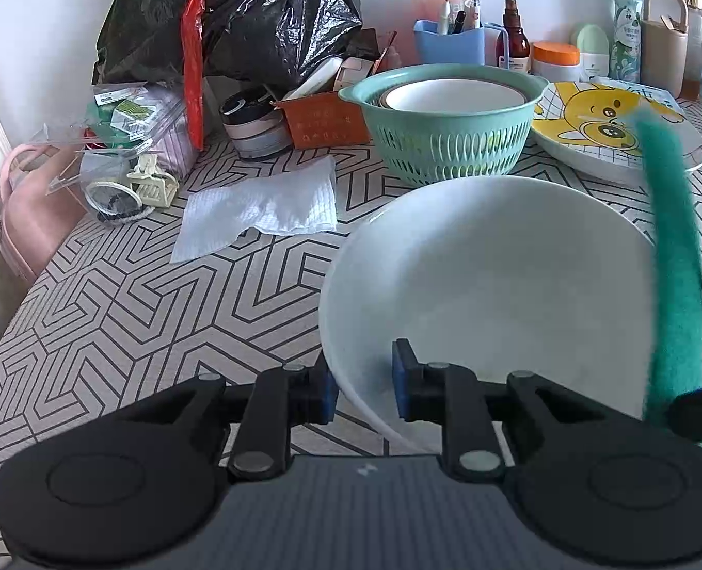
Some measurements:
Q1. What's the distance to the spot at 218,43 from the camera position? Measure in millimeters.
A1. 290

Q2. What's the distance to the spot at 567,8 from the camera position? Measure in millimeters.
A2. 358

Q3. What's the distance to the spot at 625,64 from the camera position? Measure in millimeters.
A3. 362

Q4. What's the distance to the spot at 504,216 from the camera position? Measure in millimeters.
A4. 176

Q5. What's the distance to the spot at 456,326 from the camera position? Measure in millimeters.
A5. 180

Q6. What's the distance to the spot at 413,397 from the camera position? Measure in millimeters.
A6. 93

Q7. what depth is the spot at 377,196 at
Measure in millimeters.
A7. 301

Q8. I need the actual distance from the spot at 377,196 to the spot at 567,8, not the on-screen one. Measure in millimeters.
A8. 408

